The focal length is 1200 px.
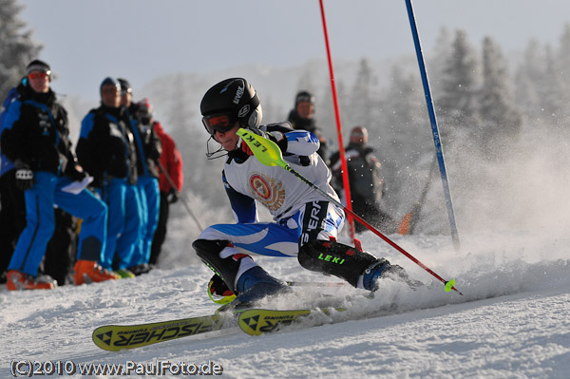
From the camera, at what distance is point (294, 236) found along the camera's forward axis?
7.75 metres

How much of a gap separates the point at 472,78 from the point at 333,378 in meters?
60.7

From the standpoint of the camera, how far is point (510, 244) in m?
9.23

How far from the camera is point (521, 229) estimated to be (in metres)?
13.2

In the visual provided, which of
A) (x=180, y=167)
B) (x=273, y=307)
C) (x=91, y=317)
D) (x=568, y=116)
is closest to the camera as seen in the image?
(x=273, y=307)

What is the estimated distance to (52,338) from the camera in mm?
7453

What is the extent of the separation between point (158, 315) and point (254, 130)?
1965mm

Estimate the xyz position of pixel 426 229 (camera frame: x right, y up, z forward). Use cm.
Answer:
(201, -57, 1706)

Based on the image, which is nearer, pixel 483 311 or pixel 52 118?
pixel 483 311

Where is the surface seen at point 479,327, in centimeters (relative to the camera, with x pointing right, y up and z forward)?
(79, -56, 488)

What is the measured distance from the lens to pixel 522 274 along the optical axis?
263 inches

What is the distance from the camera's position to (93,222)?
14.2 meters

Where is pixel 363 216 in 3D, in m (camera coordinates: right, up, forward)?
(1.24, -0.42, 18.98)

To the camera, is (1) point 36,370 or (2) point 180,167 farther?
(2) point 180,167

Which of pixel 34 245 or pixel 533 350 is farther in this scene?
pixel 34 245

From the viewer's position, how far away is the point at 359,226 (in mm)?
19437

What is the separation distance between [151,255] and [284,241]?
40.0 feet

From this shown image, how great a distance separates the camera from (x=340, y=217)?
7.55 metres

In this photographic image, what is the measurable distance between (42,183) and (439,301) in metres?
7.99

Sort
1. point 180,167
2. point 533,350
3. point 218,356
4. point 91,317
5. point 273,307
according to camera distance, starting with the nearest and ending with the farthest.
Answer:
point 533,350, point 218,356, point 273,307, point 91,317, point 180,167

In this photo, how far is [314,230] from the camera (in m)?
6.86

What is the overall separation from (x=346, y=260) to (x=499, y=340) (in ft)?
6.50

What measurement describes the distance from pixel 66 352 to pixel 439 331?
233cm
